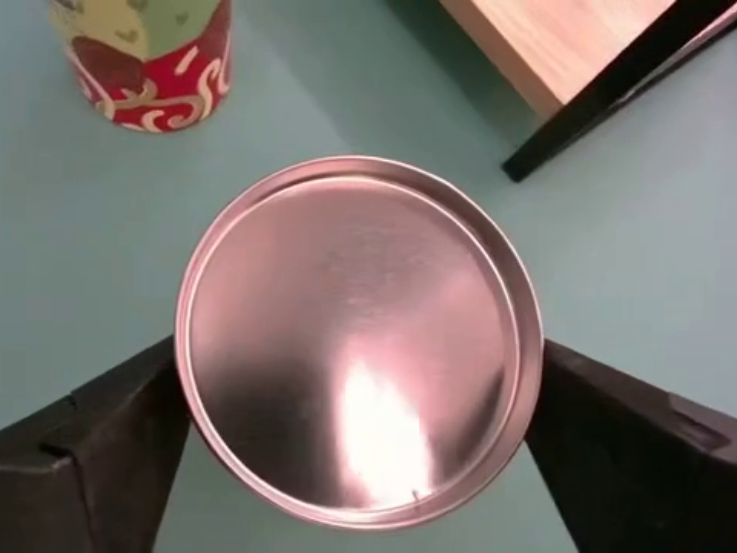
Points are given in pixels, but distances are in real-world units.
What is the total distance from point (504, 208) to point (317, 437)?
157 millimetres

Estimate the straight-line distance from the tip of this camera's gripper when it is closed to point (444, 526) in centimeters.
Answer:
9.4

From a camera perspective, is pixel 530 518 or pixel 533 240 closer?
pixel 530 518

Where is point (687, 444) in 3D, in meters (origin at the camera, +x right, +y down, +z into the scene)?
(0.040, 0.021, 0.067)

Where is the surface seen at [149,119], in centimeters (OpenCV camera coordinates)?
(-8.3, -5.9, 18.0)

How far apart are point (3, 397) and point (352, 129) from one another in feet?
0.537

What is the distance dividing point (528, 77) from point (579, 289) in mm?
86

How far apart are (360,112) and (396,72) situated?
1.15 inches

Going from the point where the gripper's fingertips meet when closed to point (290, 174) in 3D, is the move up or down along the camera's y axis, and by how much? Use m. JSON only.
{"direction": "up", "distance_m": 0.037}

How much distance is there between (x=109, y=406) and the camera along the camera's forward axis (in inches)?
2.68

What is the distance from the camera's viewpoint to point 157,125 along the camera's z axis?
185mm

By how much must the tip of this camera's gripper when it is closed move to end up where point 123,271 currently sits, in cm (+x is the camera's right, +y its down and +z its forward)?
(-8.8, -2.0, 6.4)

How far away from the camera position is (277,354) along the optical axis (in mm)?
86

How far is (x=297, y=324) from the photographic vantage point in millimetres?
88

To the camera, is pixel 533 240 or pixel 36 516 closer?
pixel 36 516

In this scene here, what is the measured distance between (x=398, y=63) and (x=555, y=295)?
4.81 inches

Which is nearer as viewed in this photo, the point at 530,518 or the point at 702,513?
the point at 702,513

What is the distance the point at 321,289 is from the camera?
0.090 metres

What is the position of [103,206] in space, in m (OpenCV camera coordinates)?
(-0.100, -0.026, 0.179)

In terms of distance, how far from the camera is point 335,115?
0.212 meters

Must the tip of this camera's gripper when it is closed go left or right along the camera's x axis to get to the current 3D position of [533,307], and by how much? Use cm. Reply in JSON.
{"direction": "right", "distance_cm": 3.1}

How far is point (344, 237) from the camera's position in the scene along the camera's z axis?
9.3 centimetres

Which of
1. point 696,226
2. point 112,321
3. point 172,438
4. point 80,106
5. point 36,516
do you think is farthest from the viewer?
point 696,226

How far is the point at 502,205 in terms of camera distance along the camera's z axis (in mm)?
216

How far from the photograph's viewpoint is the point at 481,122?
228mm

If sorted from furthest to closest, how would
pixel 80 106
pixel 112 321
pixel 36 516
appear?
pixel 80 106 → pixel 112 321 → pixel 36 516
